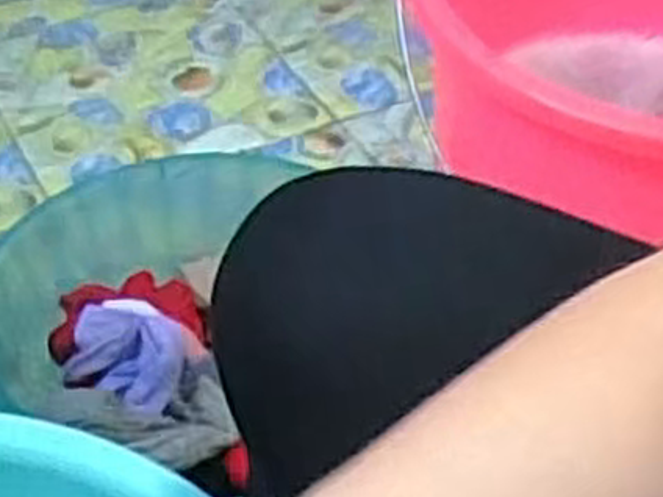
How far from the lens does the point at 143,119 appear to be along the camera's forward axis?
1.171m

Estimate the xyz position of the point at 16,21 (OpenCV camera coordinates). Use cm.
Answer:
(-33.3, -24.0, 127.1)

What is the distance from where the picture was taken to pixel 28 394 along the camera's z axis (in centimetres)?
89.1

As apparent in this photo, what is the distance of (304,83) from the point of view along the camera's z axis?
122.3 centimetres

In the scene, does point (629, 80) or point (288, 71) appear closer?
point (629, 80)

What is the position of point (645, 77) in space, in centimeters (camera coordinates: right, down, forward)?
(24.3, -13.3, 95.6)

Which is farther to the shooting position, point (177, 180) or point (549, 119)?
point (177, 180)

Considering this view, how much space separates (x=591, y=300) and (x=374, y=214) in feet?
0.477

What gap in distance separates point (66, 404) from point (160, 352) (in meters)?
0.080

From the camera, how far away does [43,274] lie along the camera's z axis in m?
1.014

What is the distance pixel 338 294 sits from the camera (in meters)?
0.461

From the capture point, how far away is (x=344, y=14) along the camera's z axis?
1.313 metres

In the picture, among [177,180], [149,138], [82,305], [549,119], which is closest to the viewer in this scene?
[549,119]

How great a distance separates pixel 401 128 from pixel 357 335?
2.397 ft

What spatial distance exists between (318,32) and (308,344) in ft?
2.848

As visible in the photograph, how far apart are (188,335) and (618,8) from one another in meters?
0.414

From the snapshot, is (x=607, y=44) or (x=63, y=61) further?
(x=63, y=61)

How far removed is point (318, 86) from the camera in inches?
48.15

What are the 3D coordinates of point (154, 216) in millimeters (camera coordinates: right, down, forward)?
(-151, -27, 1023)

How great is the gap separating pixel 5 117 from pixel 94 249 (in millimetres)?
225

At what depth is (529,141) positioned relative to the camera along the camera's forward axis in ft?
2.276

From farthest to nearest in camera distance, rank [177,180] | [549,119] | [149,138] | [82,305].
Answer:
[149,138] → [177,180] → [82,305] → [549,119]

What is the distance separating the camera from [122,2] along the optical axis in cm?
129.2
